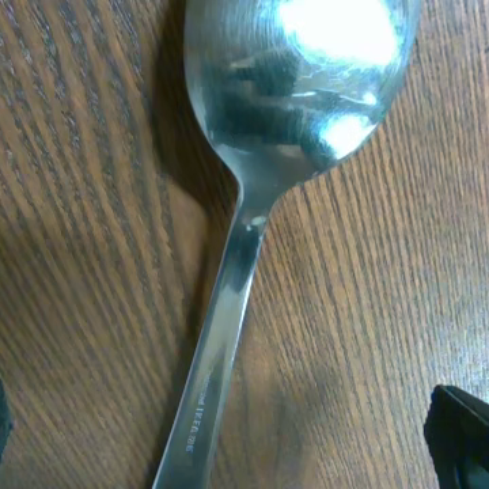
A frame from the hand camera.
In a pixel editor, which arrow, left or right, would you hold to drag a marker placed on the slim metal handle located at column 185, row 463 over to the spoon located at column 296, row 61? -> right
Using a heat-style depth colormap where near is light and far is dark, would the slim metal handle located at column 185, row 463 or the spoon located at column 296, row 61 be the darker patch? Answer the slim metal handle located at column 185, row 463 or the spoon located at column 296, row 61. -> the slim metal handle
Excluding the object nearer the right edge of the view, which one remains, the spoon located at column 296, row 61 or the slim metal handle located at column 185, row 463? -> the slim metal handle
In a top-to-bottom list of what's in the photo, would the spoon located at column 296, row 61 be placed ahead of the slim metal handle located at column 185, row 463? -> yes
